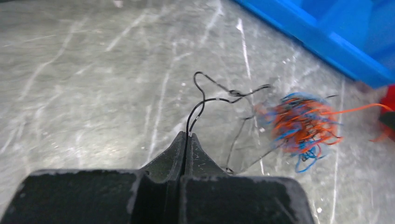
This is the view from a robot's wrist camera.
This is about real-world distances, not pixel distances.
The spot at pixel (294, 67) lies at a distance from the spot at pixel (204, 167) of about 305 millimetres.
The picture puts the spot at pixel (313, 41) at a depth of 304 millimetres.
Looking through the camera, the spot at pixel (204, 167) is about 83 millimetres away.
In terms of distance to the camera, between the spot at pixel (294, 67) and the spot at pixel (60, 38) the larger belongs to the spot at pixel (294, 67).
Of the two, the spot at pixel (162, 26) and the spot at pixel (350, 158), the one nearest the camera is the spot at pixel (162, 26).
